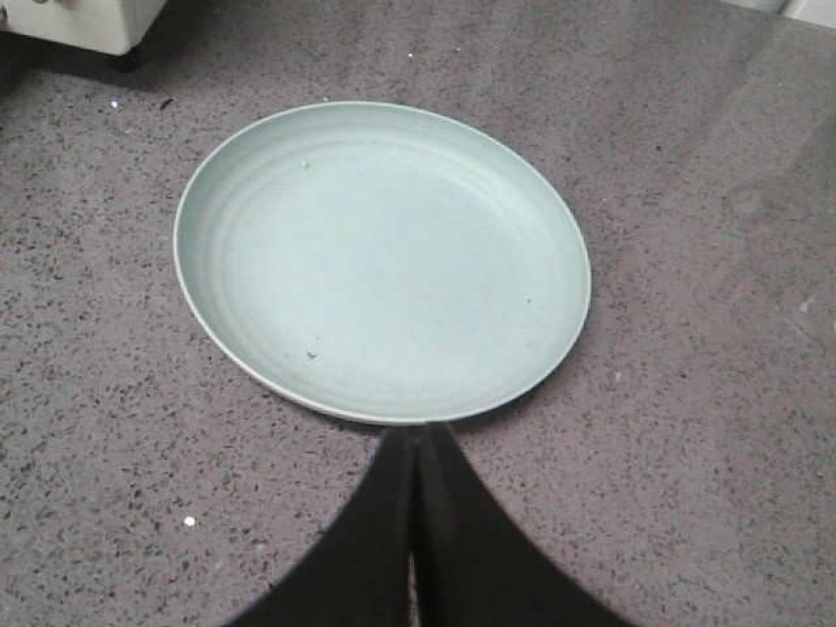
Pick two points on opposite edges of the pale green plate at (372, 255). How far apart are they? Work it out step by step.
Real size ≈ 19.7 cm
Edges: (175, 222), (588, 305)
Apparent size = √((588 − 175)² + (305 − 222)²) = 421 px
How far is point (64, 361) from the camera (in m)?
0.27
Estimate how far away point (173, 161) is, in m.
0.35
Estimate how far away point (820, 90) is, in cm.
54.7
